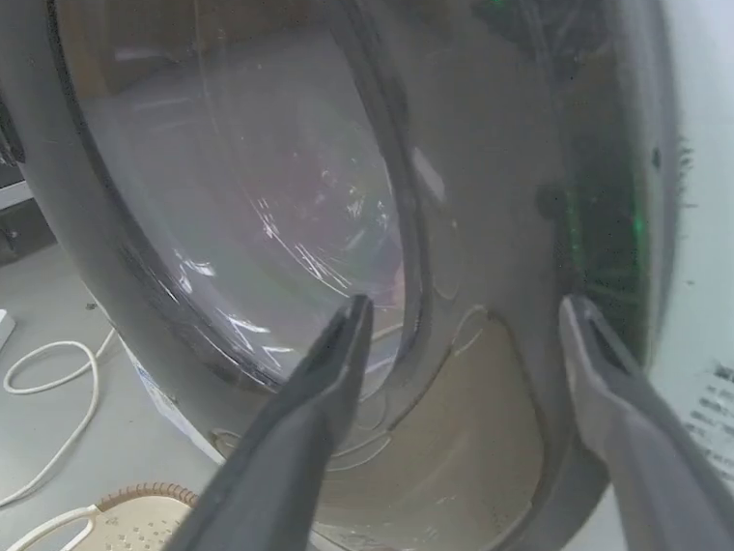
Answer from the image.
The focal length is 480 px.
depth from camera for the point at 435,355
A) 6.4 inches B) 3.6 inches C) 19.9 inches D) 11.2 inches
A)

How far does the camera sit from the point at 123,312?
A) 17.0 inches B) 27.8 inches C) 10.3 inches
A)

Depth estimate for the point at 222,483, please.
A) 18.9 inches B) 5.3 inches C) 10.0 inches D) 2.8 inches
D)

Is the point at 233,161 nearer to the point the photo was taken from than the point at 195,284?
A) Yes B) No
A)

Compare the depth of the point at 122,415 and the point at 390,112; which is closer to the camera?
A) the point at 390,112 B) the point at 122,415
A)

